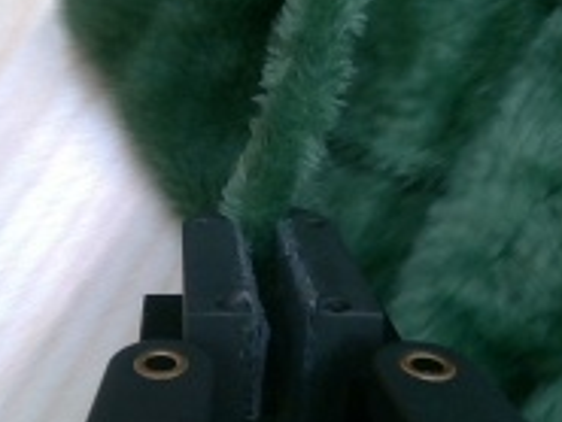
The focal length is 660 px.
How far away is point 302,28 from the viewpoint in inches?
4.21

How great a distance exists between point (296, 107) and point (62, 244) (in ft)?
0.177

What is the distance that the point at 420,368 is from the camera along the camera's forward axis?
0.075 m

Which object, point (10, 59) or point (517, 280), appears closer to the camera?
point (517, 280)

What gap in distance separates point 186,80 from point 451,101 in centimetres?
4.9

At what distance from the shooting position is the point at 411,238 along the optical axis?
114mm

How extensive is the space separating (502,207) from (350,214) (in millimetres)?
24

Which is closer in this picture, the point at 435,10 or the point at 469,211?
the point at 469,211

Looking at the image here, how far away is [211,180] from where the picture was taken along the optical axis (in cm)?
11.3

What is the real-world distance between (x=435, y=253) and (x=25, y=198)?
0.077m

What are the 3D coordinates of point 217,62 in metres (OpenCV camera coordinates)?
(-0.012, -0.027, 0.120)

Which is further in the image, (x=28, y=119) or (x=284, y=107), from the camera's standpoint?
(x=28, y=119)

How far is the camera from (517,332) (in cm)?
10.0

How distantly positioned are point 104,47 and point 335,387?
3.26 inches

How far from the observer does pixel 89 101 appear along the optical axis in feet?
0.441

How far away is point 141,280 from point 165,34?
0.046m

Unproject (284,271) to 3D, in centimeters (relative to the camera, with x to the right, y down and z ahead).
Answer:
(0.0, 0.8, 9.0)

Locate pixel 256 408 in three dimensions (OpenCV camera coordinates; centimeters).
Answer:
(-0.3, 2.4, 8.1)

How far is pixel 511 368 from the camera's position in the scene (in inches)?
3.92

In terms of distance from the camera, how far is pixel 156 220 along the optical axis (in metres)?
0.127

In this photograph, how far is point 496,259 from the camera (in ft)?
0.335
